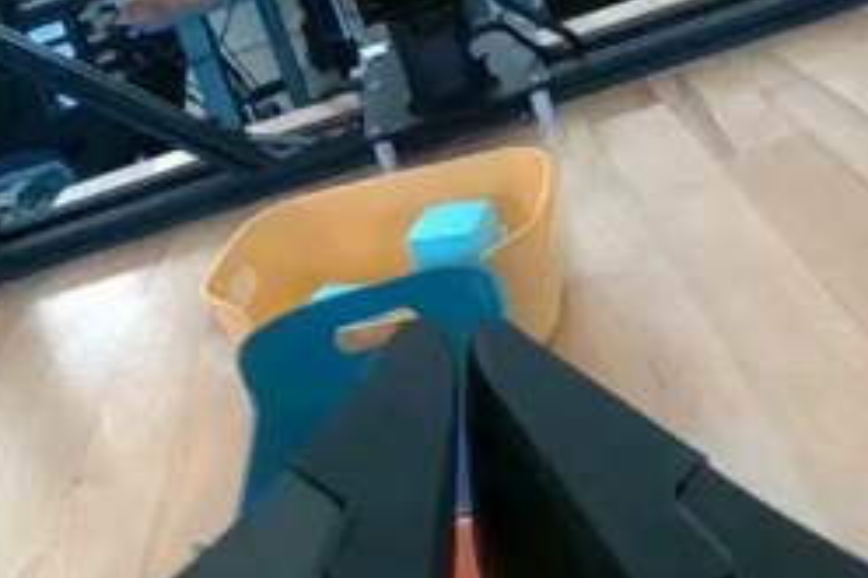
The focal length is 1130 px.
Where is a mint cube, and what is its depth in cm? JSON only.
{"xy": [453, 232], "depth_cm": 45.4}
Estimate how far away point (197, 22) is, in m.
2.02
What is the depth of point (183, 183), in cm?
80.4
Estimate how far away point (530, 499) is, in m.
0.09
